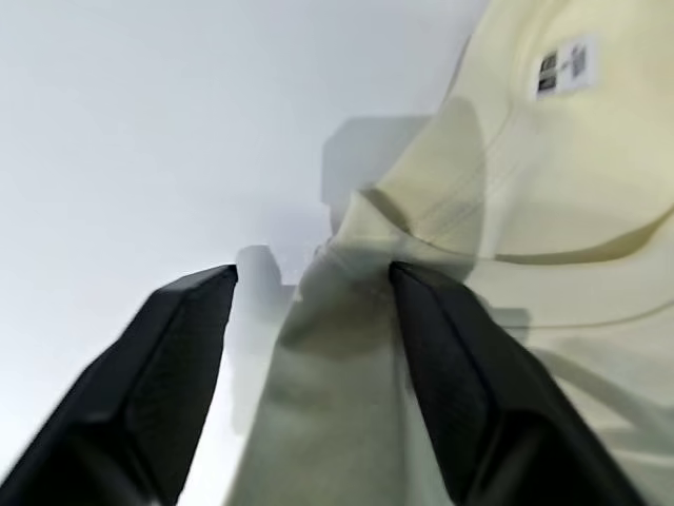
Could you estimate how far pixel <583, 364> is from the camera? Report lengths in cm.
around 9.1 centimetres
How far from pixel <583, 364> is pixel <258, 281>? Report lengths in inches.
around 4.1 inches
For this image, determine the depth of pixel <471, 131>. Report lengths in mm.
around 98 millimetres
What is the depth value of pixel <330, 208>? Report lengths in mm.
around 117 millimetres
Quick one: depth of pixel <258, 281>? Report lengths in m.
around 0.116 metres
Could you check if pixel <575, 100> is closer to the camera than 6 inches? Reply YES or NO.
YES
